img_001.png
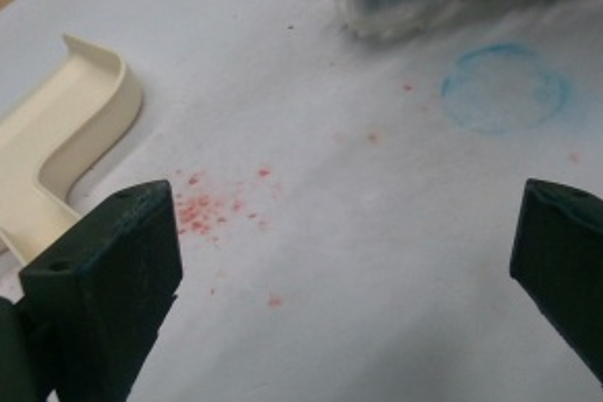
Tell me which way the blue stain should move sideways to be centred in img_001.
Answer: left
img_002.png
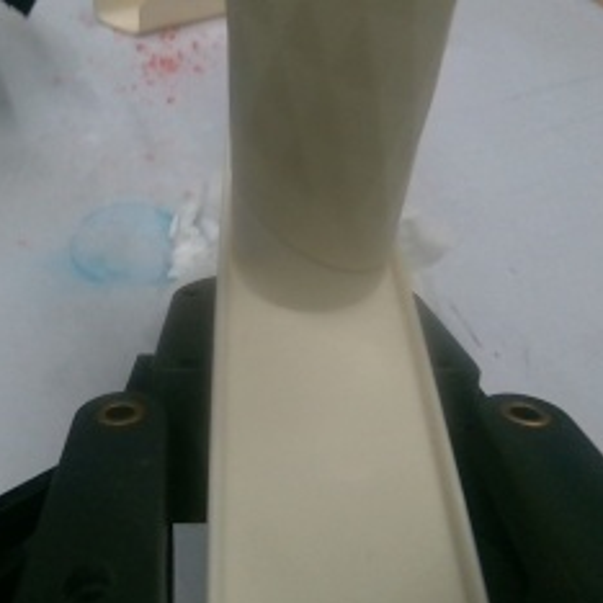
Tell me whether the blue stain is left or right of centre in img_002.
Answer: left
